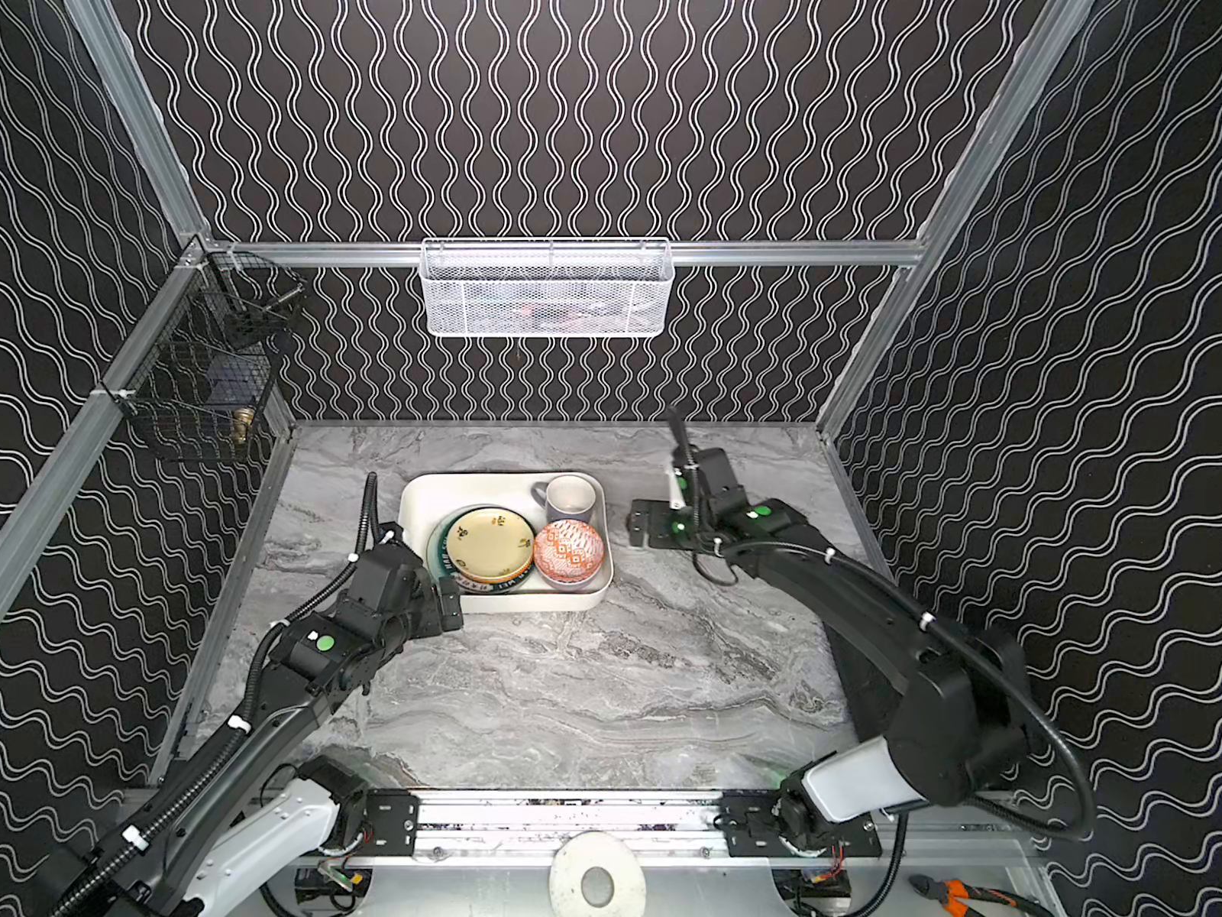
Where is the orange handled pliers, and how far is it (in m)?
(955, 895), 0.701 m
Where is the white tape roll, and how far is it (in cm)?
(575, 853), 73.4 cm
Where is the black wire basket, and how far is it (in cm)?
(198, 389), 95.6 cm
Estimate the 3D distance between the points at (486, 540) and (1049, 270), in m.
0.872
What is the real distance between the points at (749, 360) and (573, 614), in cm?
62.3
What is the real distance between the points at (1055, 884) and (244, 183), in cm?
148.0
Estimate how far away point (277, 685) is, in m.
0.505
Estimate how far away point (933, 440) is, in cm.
93.1
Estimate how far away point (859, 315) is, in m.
1.058
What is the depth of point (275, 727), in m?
0.477
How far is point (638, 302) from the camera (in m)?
0.963
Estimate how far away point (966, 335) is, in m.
0.871
